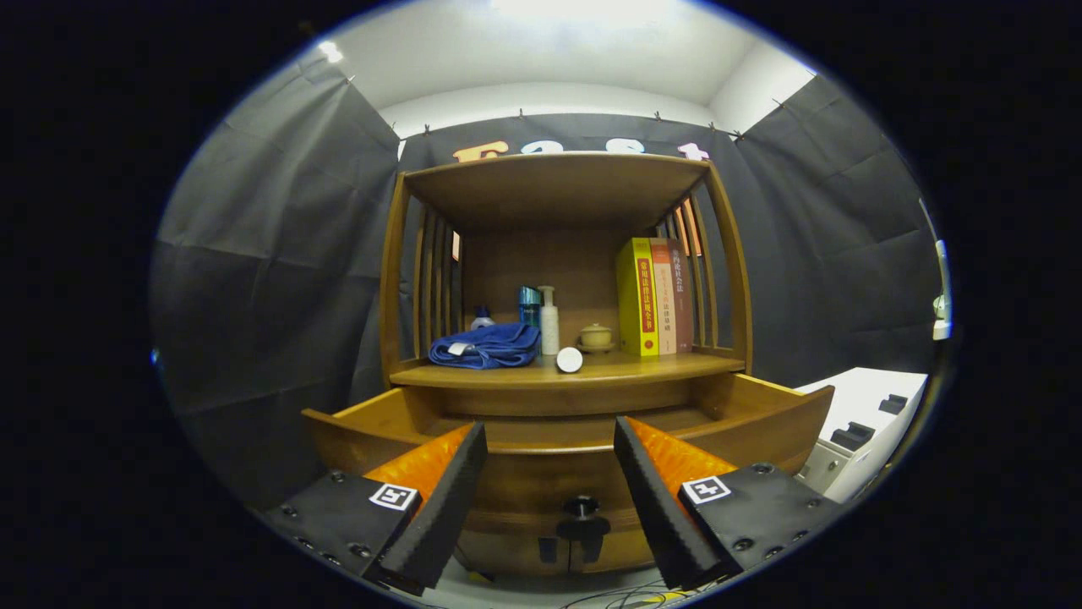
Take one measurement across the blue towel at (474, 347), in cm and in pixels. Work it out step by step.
True size ≈ 20.4 cm
Edge pixels: (430, 351), (537, 343)
Size in the image = sqrt((537 - 430)^2 + (351 - 343)^2) = 107 px
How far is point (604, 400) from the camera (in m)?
0.51
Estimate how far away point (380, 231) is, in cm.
99.3
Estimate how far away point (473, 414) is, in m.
0.50
